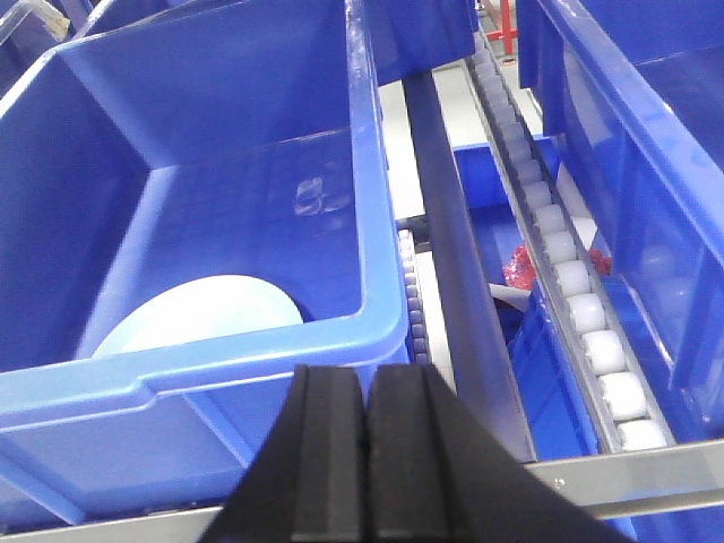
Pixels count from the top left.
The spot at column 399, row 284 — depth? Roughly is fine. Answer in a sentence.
In camera coordinates, the spot at column 399, row 284 has a depth of 10 inches.
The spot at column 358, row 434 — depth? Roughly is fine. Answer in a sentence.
In camera coordinates, the spot at column 358, row 434 has a depth of 4 inches.
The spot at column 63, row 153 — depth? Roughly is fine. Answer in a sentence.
In camera coordinates, the spot at column 63, row 153 has a depth of 22 inches.
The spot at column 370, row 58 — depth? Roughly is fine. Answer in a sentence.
In camera coordinates, the spot at column 370, row 58 has a depth of 16 inches.
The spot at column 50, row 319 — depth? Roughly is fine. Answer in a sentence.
In camera coordinates, the spot at column 50, row 319 has a depth of 19 inches.
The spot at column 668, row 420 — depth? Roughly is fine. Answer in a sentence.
In camera coordinates, the spot at column 668, row 420 has a depth of 14 inches.
